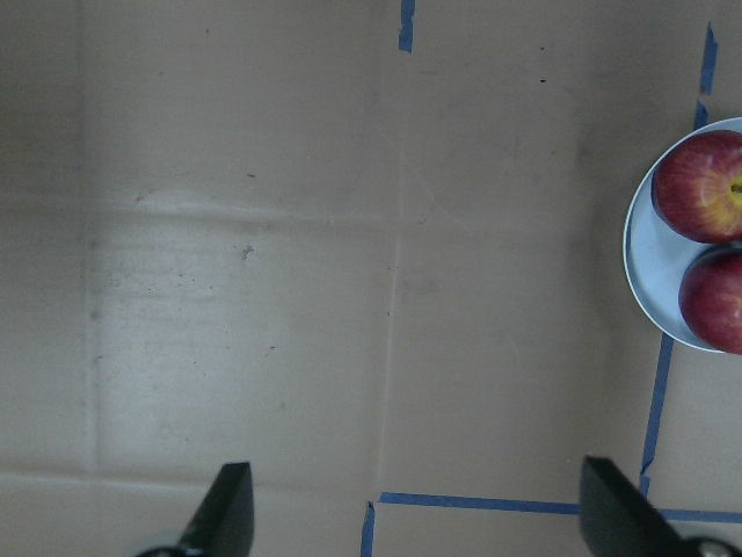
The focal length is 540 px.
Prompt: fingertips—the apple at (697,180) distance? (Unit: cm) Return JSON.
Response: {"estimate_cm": 30.9}

